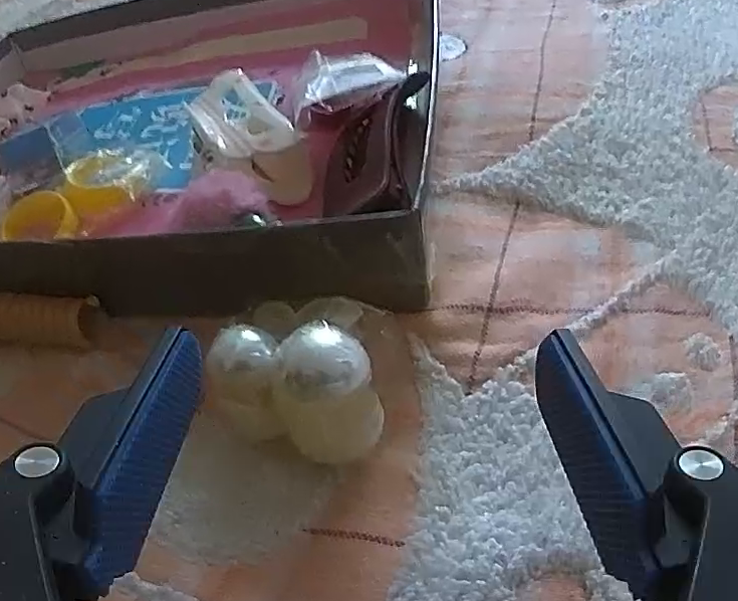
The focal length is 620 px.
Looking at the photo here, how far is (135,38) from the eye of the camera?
1.164 feet

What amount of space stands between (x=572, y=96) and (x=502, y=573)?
205 millimetres

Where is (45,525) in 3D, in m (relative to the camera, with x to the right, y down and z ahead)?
(-0.042, 0.032, 0.070)

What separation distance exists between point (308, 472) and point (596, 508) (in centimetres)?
8.6

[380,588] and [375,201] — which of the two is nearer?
[380,588]

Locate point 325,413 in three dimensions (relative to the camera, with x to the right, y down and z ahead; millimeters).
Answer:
(-10, 27, 143)

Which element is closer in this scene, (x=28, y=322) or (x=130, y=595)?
(x=130, y=595)

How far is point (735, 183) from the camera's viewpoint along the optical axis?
7.77 inches

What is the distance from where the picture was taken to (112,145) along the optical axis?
11.06 inches

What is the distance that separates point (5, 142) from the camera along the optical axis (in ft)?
0.791

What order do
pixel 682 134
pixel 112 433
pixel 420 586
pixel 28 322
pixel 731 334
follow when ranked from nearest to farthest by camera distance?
pixel 112 433, pixel 420 586, pixel 731 334, pixel 28 322, pixel 682 134

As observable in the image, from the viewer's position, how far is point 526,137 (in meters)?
0.239

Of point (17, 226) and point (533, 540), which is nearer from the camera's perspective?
point (533, 540)

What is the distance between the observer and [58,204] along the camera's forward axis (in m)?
0.233

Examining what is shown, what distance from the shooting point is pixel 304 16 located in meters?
0.333

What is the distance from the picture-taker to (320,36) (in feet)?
1.061

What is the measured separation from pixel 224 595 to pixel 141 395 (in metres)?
0.066

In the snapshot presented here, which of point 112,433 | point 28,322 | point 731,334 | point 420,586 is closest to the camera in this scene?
point 112,433

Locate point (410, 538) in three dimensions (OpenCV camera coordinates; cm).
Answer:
(1.0, 5.7, 13.9)

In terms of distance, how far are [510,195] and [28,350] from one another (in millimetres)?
186

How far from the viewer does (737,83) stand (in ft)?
0.773

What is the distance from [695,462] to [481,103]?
215 millimetres
